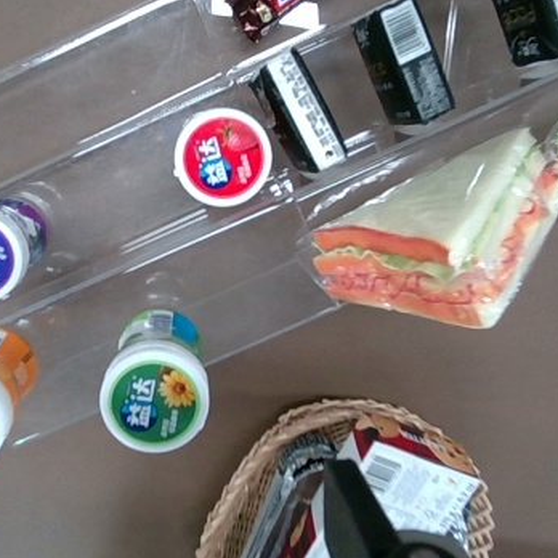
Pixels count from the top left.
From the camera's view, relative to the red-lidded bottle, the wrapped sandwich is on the right.
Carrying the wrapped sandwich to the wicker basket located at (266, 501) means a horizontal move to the left in the frame.
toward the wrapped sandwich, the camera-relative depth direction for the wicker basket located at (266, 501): closer
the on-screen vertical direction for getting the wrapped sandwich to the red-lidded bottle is up
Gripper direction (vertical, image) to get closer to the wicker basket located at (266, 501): down.
